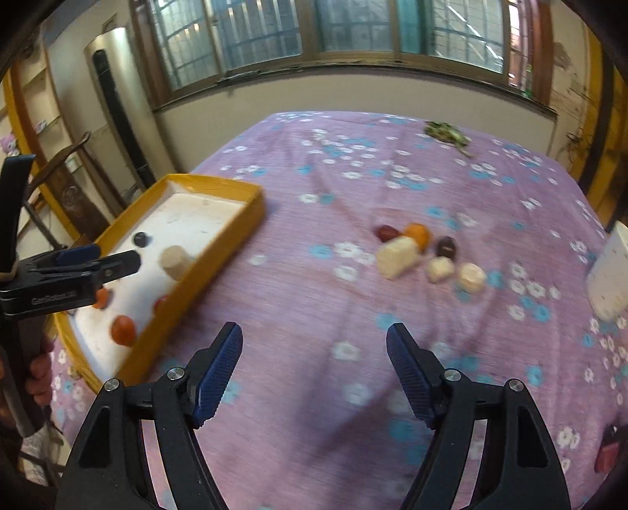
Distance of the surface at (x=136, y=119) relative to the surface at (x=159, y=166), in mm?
460 mm
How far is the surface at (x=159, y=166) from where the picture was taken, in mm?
1536 mm
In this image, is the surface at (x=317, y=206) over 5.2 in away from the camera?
Yep
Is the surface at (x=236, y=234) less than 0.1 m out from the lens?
Nope
